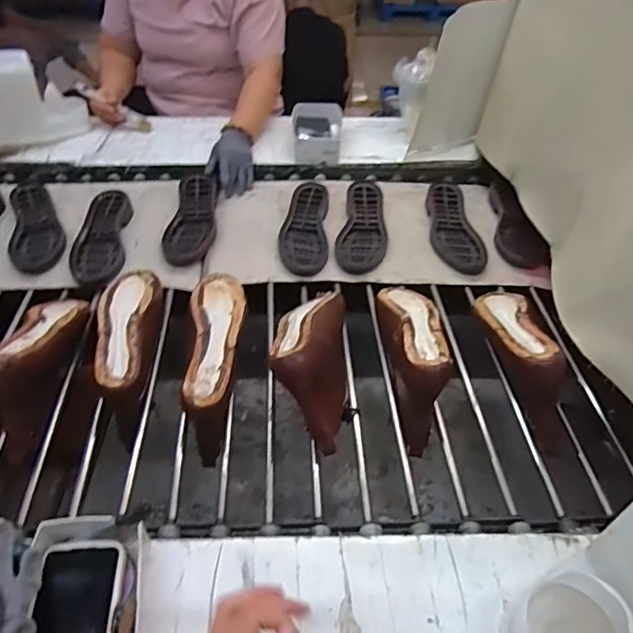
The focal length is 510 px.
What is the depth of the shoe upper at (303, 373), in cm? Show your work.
Edge pixels: (323, 293), (325, 455)
True size ≈ 22.6 cm
Apparent size = √((325 − 323)² + (455 − 293)²) = 162 px
Depth = focal length × true size / apparent size = 510 × 22.6 / 162 = 71.1 cm
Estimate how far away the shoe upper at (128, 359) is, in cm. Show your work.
Edge pixels: (151, 271), (126, 449)
True size ≈ 26.7 cm
Apparent size = √((151 − 126)² + (449 − 271)²) = 180 px
Depth = focal length × true size / apparent size = 510 × 26.7 / 180 = 75.7 cm
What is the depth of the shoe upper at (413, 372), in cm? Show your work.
Edge pixels: (384, 289), (421, 455)
True size ≈ 24.9 cm
Apparent size = √((421 − 384)² + (455 − 289)²) = 170 px
Depth = focal length × true size / apparent size = 510 × 24.9 / 170 = 74.7 cm
